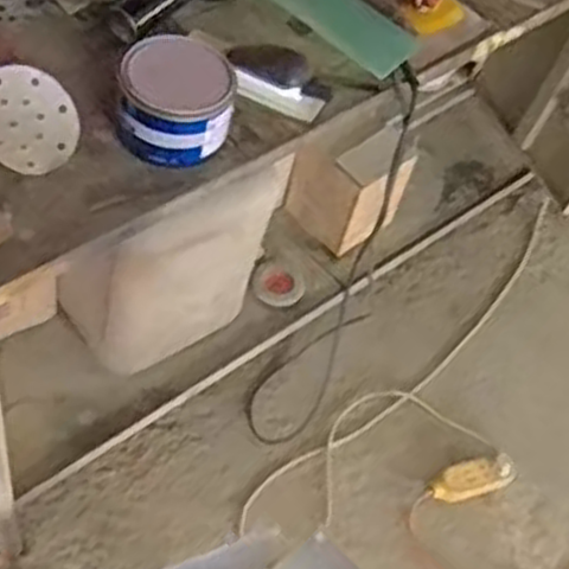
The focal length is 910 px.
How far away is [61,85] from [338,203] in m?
0.687

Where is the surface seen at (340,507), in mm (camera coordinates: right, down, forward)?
(96, 384, 1588)

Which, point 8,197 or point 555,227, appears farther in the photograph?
point 555,227

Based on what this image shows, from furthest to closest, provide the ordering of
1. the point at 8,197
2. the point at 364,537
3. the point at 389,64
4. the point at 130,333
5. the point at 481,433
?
the point at 481,433 → the point at 364,537 → the point at 130,333 → the point at 389,64 → the point at 8,197

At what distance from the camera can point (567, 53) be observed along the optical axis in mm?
1700

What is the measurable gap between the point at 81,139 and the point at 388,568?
908mm

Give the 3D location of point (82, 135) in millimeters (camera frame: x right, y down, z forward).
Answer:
(-233, -172, 1036)

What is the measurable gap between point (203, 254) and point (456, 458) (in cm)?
66.1

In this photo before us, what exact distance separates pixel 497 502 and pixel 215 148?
2.990 feet

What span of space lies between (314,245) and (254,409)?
0.317 meters

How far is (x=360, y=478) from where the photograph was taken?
5.263 feet

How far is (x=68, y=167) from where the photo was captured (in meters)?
1.014

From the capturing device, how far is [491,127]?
1.925 meters

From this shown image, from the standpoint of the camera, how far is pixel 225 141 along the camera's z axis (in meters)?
1.068

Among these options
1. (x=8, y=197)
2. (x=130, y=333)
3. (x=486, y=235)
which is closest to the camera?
(x=8, y=197)

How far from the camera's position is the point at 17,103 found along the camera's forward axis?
3.365 ft

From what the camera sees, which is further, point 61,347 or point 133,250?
point 61,347

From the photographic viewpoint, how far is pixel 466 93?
6.403 ft

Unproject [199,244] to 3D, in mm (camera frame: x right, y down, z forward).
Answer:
(-117, -55, 1254)

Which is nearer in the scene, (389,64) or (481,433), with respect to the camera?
(389,64)

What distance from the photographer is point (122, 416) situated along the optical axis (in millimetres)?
1427

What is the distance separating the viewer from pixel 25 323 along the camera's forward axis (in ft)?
4.782

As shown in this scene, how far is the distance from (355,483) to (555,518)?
0.364 metres
